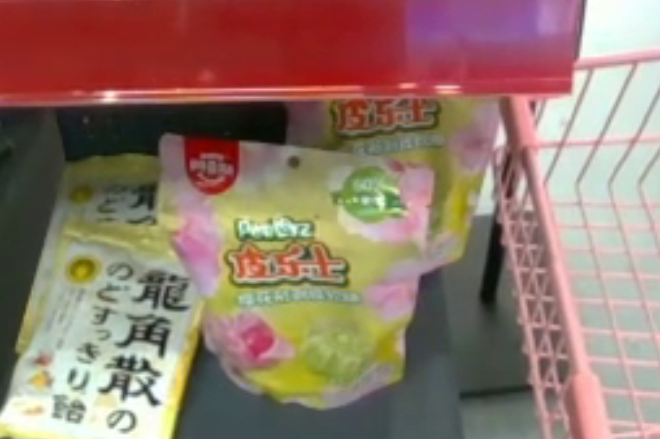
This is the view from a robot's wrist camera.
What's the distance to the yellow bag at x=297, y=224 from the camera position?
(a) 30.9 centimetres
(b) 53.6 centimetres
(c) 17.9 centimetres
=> (b)
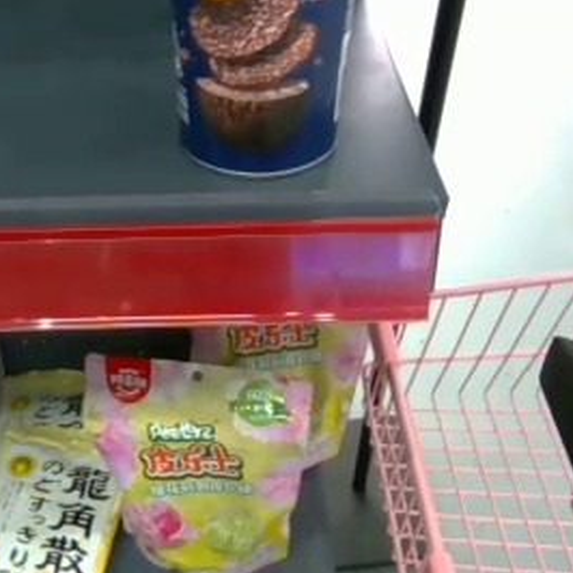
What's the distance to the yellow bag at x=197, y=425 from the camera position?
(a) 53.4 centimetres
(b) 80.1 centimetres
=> (a)
